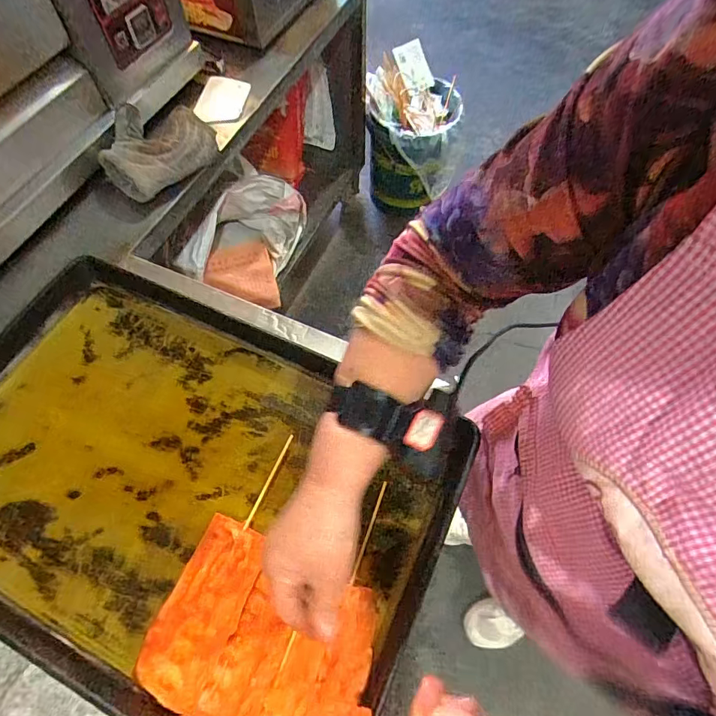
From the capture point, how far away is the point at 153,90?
32.71 inches

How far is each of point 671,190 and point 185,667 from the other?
1.791 feet

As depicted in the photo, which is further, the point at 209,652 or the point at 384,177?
the point at 384,177

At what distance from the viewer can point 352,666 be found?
448 mm

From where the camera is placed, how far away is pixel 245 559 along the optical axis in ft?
1.586

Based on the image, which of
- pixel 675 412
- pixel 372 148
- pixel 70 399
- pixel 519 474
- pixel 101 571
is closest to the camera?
pixel 675 412

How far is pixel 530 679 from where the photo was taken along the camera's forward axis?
3.413ft

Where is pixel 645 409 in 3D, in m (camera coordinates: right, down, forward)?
(0.147, 0.026, 0.231)

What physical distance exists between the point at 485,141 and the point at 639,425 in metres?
2.072

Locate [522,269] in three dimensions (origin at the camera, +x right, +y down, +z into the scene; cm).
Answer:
(10.8, -5.8, 29.7)

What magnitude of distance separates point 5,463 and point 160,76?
0.712m

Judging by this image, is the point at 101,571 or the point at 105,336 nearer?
the point at 101,571

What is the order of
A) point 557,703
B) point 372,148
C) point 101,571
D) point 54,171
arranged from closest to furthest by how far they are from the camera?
point 101,571 < point 54,171 < point 557,703 < point 372,148

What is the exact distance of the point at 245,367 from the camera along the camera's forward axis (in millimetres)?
606

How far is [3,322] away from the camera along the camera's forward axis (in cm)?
72.3

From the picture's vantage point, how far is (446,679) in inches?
40.84

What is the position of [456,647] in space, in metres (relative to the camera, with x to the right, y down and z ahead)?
(0.237, 0.695, 1.090)

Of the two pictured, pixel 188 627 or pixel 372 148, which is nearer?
pixel 188 627

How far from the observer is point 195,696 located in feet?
1.424

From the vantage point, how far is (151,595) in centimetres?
48.8

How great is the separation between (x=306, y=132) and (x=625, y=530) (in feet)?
5.282

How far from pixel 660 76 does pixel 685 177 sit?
44 millimetres

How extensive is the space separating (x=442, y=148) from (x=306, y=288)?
2.125 feet
